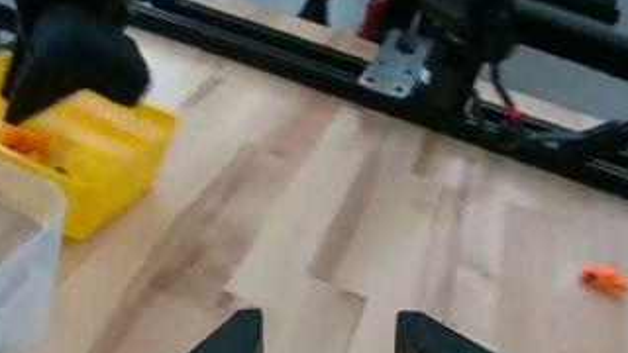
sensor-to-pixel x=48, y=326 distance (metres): 0.344
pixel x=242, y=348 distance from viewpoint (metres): 0.086
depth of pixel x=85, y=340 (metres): 0.343
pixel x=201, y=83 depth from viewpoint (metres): 0.629
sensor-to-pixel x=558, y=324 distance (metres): 0.455
